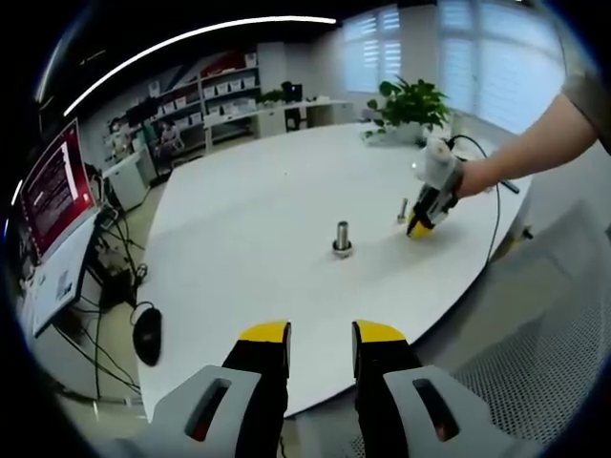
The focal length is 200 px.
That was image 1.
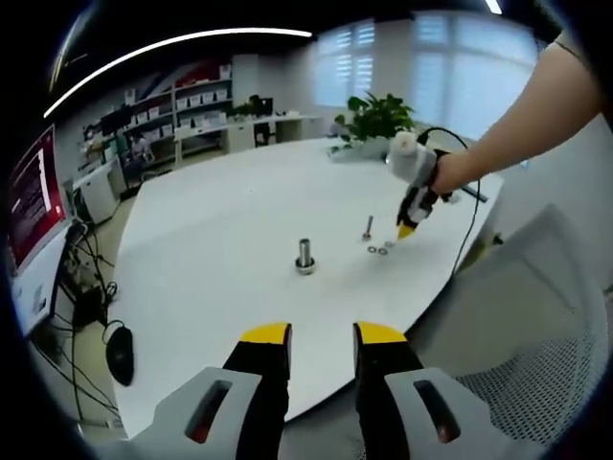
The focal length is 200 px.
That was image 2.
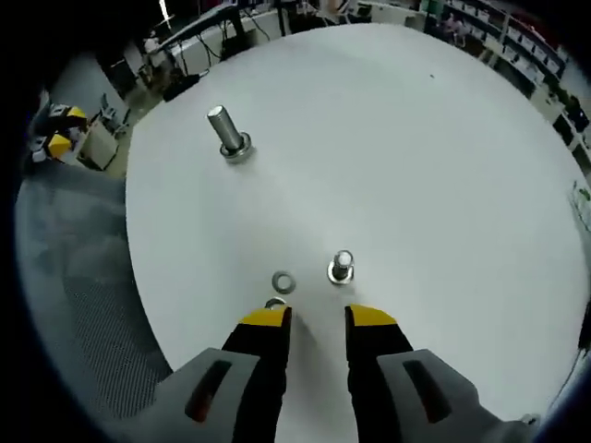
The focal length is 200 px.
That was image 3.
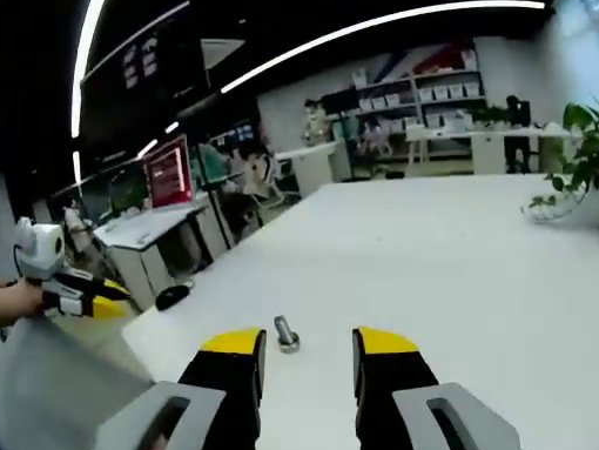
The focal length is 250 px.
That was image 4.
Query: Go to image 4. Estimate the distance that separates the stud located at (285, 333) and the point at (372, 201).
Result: roughly 70.4cm
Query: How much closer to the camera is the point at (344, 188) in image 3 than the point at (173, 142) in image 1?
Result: 297.5cm
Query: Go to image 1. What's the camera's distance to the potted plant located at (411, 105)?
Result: roughly 72.9cm
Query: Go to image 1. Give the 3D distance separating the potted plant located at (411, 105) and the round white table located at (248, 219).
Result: roughly 86.0cm
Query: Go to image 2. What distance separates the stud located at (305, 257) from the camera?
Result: roughly 35.5cm
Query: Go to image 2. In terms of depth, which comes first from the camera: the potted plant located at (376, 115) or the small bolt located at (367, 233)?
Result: the small bolt
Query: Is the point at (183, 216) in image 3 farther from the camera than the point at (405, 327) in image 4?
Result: no
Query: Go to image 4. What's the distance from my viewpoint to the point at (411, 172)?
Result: roughly 381.5cm
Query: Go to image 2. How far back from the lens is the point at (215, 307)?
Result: roughly 29.8cm
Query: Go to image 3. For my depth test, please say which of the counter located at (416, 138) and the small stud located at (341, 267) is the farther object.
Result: the counter
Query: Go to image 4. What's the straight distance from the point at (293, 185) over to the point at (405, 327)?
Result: roughly 395.8cm
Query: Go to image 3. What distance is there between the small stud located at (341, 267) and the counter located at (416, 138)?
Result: roughly 17.4cm
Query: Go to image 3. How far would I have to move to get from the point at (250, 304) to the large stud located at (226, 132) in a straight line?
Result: roughly 15.9cm
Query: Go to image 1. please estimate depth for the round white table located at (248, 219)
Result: roughly 47.3cm
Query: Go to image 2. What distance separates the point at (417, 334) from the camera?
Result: roughly 27.2cm
